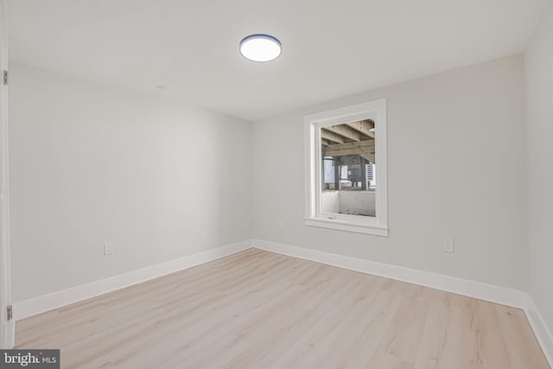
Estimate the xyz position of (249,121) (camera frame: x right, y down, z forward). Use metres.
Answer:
(-0.49, -1.14, 4.49)

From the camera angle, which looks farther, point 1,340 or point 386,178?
point 386,178

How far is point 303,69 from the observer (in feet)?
8.23

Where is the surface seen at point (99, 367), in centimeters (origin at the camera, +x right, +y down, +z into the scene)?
(-113, 117, 159)

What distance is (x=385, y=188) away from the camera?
3027 millimetres

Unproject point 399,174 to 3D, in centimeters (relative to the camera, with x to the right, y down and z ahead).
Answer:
(145, -12, 293)

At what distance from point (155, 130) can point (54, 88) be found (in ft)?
3.33

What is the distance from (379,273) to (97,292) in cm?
321

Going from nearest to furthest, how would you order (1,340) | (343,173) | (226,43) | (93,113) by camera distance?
(1,340)
(226,43)
(93,113)
(343,173)

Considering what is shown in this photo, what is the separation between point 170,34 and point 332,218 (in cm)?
296

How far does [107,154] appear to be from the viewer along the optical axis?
2766 millimetres

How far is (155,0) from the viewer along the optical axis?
1551mm

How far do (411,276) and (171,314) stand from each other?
8.40 feet

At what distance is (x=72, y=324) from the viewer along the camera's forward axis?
2.10 m

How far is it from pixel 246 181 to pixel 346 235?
198cm

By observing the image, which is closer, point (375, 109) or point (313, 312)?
point (313, 312)

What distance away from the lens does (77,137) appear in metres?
2.56

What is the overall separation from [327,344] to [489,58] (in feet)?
9.53

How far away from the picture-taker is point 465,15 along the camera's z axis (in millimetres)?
1727

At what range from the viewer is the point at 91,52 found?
2.13 m

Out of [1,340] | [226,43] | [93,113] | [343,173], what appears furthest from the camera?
[343,173]

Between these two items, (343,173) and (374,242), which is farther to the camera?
(343,173)

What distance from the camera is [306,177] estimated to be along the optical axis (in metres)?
3.79
